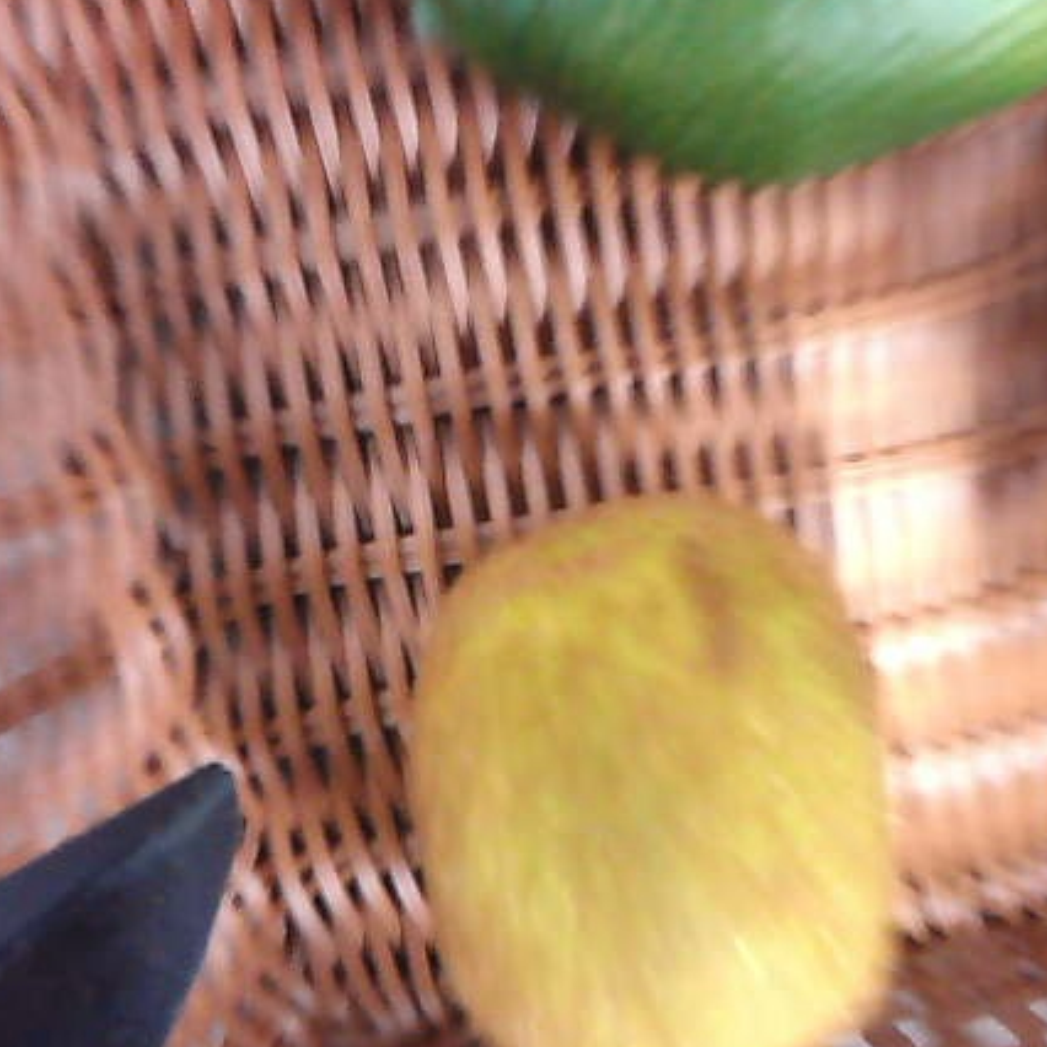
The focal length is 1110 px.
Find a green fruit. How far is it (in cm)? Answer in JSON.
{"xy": [797, 30], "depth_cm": 10.7}
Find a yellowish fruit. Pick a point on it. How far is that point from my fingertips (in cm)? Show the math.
Where the fingertips would meet: pixel (664, 787), depth ~ 12.3 cm
Yellowish fruit: pixel (650, 792), depth ~ 11.0 cm
Ahead = object depth - fingertip depth = 11.0 - 12.3 = -1.3 cm
Right of the fingertips ~ -0.1 cm
Down from the fingertips ~ -0.3 cm
Distance = sqrt(ahead**2 + right**2 + down**2) = sqrt((-1.3)**2 + (-0.1)**2 + (-0.3)**2) = 1.3 cm
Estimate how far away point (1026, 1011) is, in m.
0.160
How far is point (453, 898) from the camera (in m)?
0.119
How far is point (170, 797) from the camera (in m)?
0.112
